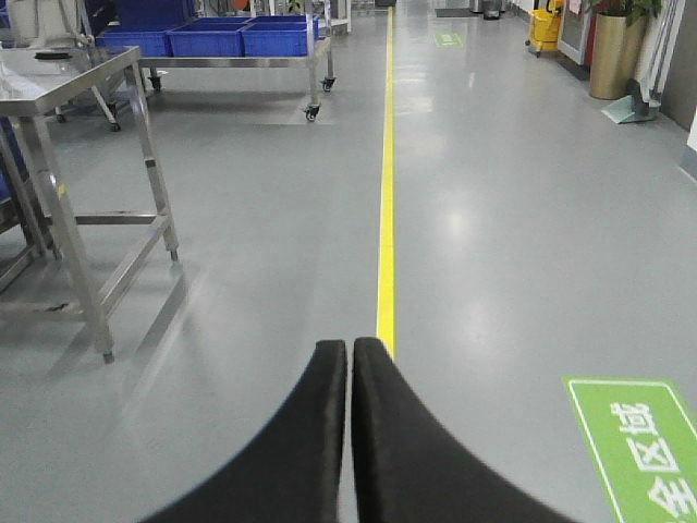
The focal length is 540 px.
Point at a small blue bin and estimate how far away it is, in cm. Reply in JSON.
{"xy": [214, 38], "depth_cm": 340.5}
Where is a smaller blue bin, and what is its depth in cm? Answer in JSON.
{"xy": [154, 40], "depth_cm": 346.7}
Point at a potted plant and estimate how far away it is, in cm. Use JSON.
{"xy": [621, 19], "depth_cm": 344.5}
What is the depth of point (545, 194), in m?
2.475
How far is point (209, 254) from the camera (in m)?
2.095
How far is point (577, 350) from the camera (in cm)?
156.9
